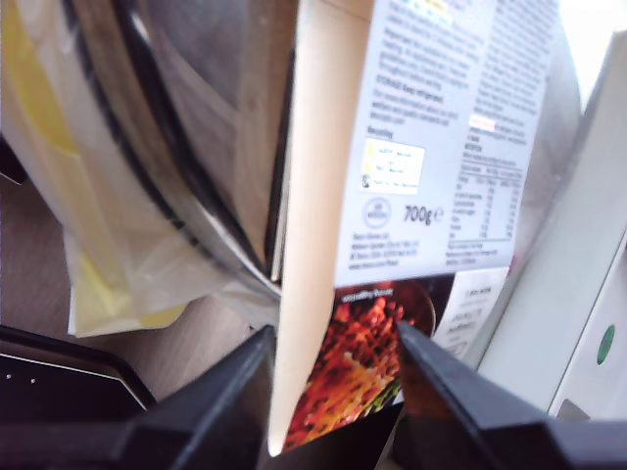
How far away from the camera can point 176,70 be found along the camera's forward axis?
0.098 m

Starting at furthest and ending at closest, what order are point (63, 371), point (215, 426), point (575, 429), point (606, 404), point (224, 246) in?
point (63, 371)
point (606, 404)
point (224, 246)
point (215, 426)
point (575, 429)

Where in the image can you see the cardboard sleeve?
(431, 147)

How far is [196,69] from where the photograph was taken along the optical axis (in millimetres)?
99

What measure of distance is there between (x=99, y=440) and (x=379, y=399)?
10.5 centimetres

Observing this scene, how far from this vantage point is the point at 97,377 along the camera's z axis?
2.264ft

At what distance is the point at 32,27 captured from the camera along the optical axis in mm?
95

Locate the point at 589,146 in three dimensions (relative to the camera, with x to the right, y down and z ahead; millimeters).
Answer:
(188, -69, 317)

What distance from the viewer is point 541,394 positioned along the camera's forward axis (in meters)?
0.268

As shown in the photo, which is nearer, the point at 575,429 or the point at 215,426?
the point at 575,429

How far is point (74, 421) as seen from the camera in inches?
25.01

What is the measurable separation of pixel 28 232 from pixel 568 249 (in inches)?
26.77

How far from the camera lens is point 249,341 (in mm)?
119

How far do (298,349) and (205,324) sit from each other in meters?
0.836

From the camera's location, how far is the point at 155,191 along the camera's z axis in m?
0.128

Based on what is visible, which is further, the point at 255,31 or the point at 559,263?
the point at 559,263

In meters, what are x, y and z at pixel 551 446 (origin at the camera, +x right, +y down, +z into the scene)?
(0.029, 0.026, 0.056)

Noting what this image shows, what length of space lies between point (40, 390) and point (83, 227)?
61.0 centimetres
